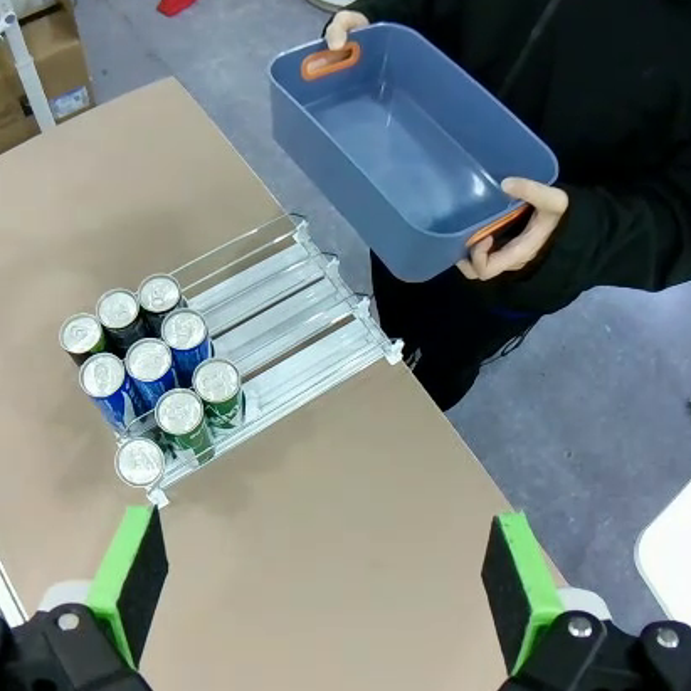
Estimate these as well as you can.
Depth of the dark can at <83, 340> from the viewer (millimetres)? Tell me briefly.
From where the picture was taken, the dark can at <83, 340> is about 664 mm away.

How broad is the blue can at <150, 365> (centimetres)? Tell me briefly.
For the blue can at <150, 365>, the width is 4.6 cm.

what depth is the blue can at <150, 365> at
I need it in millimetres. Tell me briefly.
The z-distance from the camera to the blue can at <150, 365> is 641 mm.

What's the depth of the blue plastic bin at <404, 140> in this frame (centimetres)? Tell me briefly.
The blue plastic bin at <404, 140> sits 65.2 cm from the camera.

